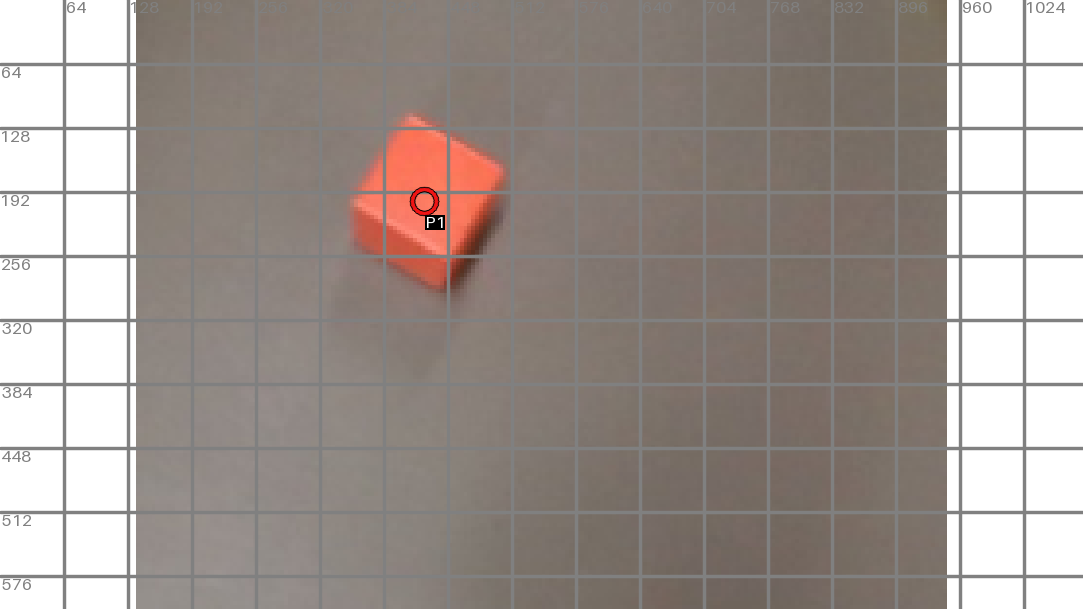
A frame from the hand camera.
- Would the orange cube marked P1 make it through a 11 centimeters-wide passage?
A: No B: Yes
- B: Yes
